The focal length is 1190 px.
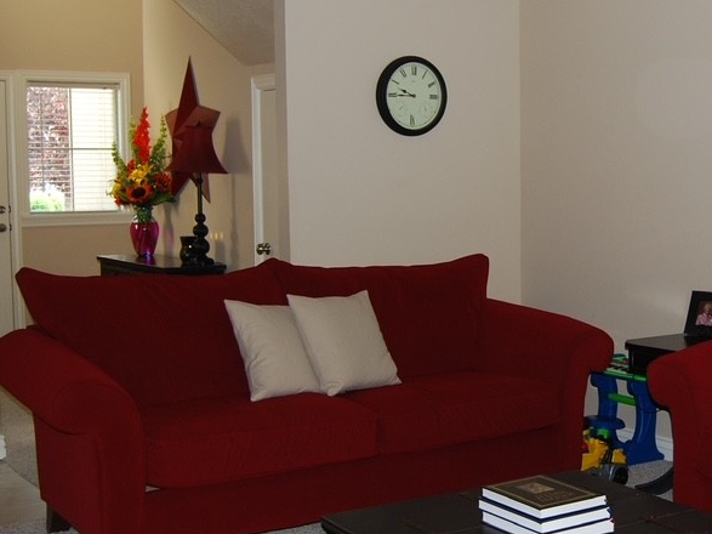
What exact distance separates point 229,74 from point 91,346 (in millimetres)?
2943

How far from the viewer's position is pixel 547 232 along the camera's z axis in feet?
20.2

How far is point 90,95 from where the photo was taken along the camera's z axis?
342 inches

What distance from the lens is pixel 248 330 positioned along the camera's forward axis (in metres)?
4.56

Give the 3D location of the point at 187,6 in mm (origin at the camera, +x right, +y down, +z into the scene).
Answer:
(-904, -1418, 6689)

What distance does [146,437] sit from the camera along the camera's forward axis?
4001 millimetres

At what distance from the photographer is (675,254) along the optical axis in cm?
539

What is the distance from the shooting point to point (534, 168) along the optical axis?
20.4ft

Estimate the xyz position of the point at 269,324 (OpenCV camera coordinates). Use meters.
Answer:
(-0.32, 0.22, 4.58)

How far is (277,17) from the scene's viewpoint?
573 cm

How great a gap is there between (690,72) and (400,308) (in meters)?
1.70

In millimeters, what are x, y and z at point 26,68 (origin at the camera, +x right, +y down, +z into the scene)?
(-2200, -1339, 8436)

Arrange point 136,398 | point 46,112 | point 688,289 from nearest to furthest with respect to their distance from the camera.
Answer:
point 136,398 < point 688,289 < point 46,112

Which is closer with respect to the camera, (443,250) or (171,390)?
(171,390)

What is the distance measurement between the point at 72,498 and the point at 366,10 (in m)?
2.78

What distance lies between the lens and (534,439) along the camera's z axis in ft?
15.4

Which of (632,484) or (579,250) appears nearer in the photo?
(632,484)

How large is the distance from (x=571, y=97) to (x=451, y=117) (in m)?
0.62

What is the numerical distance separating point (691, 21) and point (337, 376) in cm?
229

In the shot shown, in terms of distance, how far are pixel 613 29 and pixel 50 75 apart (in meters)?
4.34

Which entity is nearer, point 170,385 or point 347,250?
point 170,385

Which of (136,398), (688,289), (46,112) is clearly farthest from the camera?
(46,112)

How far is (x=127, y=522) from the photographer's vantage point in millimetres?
3950
